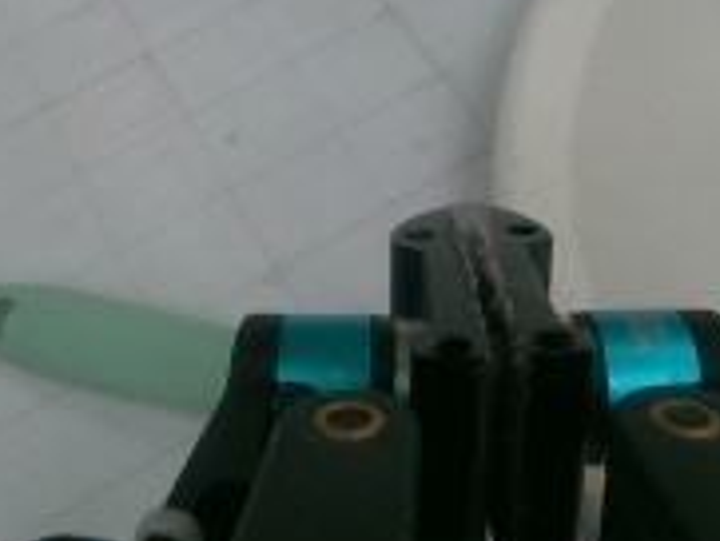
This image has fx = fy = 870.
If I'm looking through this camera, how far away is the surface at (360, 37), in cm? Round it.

around 18 cm

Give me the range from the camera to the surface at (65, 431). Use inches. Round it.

around 6 in

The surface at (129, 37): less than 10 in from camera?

yes

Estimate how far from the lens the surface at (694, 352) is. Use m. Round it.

around 0.07 m

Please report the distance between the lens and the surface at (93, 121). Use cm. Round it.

around 18 cm

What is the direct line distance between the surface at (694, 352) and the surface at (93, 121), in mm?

around 136 mm

